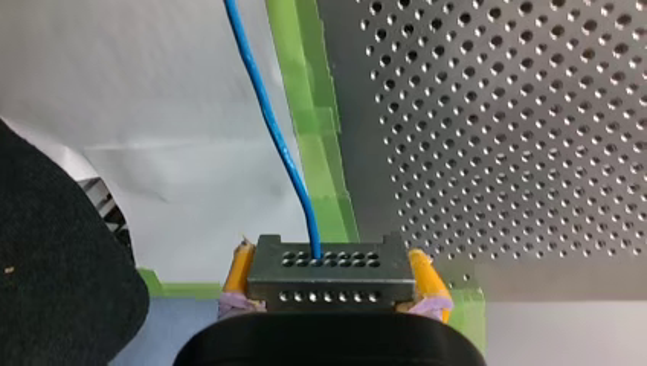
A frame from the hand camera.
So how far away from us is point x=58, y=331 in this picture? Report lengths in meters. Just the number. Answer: 0.518
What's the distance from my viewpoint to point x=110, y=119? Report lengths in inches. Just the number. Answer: 18.8
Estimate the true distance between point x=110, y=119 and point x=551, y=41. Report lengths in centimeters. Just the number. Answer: 41.3
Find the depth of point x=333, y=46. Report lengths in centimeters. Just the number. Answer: 36.0
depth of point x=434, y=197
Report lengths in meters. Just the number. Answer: 0.424
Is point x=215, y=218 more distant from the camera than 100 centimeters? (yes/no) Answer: no
